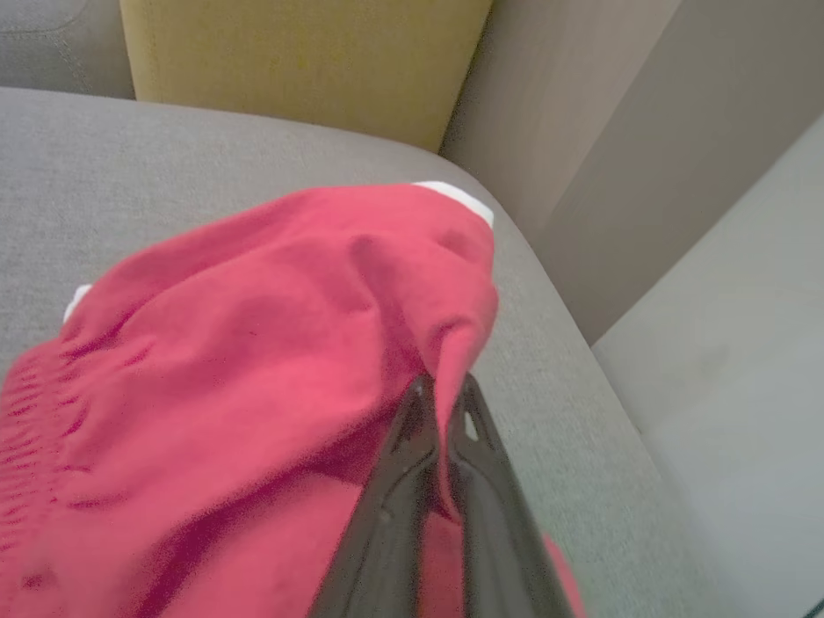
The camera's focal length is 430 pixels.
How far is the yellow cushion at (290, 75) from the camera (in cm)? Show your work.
True span ≈ 29.8 cm
Opposite edges: (133, 75), (464, 75)
Span in pixels = 464 − 133 = 331 px
Depth = focal length × true span / span in pixels = 430 × 29.8 / 331 = 38.7 cm
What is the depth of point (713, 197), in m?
0.369
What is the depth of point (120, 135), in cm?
23.8
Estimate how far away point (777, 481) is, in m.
0.376
